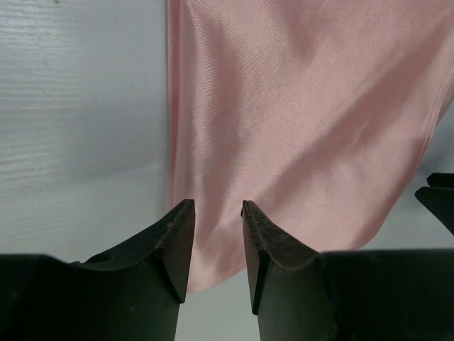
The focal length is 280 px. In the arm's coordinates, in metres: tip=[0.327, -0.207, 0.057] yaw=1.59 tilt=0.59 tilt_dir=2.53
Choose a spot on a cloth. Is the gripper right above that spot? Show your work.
Cloth: pixel (308, 103)
Where the gripper would land: (196, 173)
Gap right in the picture ≈ 0.082 m
Gap up in the picture ≈ 0.041 m
Picture right, in the arm's axes = (cos(yaw), sin(yaw)) = (cos(1.59), sin(1.59)) = (-0.019, 1.000)
Picture up, in the arm's axes = (-sin(yaw), cos(yaw)) = (-1.000, -0.019)
Move = gap right · picture right + gap up · picture up = 0.082 · (-0.019, 1.000) + 0.041 · (-1.000, -0.019) = (-0.043, 0.081) m
New position = tip + move = (0.327, -0.207) + (-0.043, 0.081) = (0.284, -0.126) m
Length of the move = √((-0.043)² + 0.081²) = 0.092 m
Lined up (within 0.02 m)? 0.092 ≥ 0.02, so no
